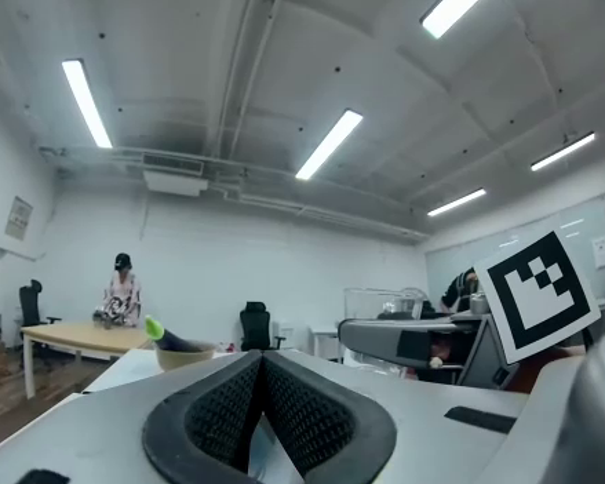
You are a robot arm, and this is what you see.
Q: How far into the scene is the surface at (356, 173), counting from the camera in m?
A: 4.58
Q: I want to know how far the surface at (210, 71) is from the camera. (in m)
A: 1.92
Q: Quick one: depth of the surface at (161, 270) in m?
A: 2.90
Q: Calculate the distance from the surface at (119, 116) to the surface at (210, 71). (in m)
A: 1.59
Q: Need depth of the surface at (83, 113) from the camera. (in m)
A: 1.27
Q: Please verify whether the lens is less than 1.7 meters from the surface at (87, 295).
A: No
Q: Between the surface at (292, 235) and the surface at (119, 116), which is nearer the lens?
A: surface at (119, 116)
